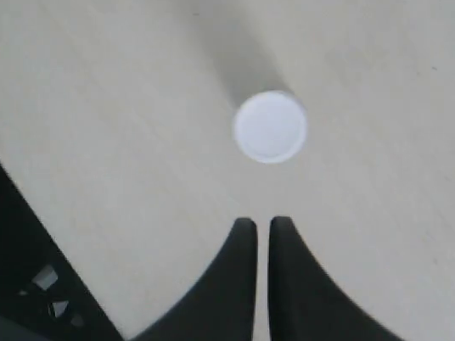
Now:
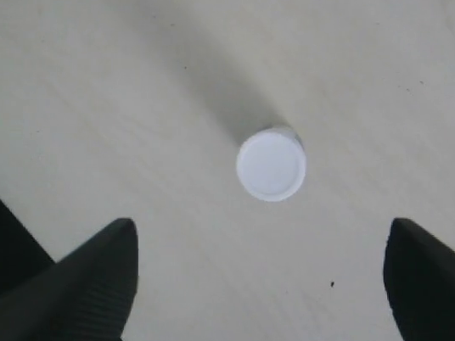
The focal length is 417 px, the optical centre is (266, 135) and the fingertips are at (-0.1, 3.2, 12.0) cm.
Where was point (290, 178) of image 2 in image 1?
[288, 143]
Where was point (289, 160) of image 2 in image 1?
[292, 125]
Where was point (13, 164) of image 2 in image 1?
out of view
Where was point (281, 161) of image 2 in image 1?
[284, 124]
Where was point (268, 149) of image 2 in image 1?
[273, 110]
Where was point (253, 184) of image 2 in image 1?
[248, 142]
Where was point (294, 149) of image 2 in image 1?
[300, 114]
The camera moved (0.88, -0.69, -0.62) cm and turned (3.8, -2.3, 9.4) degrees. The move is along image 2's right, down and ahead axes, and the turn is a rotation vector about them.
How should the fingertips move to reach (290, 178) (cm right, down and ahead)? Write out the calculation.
Same point in image 1: (288, 143)
Lens distortion: small
Without the rotation = (288, 143) rotated by (-3.8, 2.3, -9.4) degrees = (308, 166)
Parallax in x = 308 - 290 = 18 px
Pixels from centre = 308 - 266 = 42 px
Depth = (focal length * move right - pixels from centre * move ahead) / parallax = (417 * 0.88 - 42 * (-0.62)) / 18 = (366.96 - (-26.04)) / 18 = 393 / 18 = 21.8 cm
Right of the camera = (x - centre x) * depth / focal length = (290 - 266) * 21.8 / 417 = 1.3 cm
Down from the camera = (y - centre y) * depth / focal length = (178 - 135) * 21.8 / 417 = 2.2 cm
Offset = (right, down, depth) - fingertips = (1.3, 2.2, 21.8) - (-0.1, 3.2, 12.0) = (1.4, -1.0, 9.8) cm
Between the fingers? no
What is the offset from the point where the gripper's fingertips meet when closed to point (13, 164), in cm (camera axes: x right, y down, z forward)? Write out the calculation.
Same point in image 1: out of view, so can't triangulate
Estimated depth: about 30.5 cm
Right of the camera: about -18.3 cm
Down from the camera: about 2.1 cm
Offset = (right, down, depth) - fingertips = (-18.3, 2.1, 30.5) - (-0.1, 3.2, 12.0) = (-18.2, -1.1, 18.5) cm
Between the fingers? no
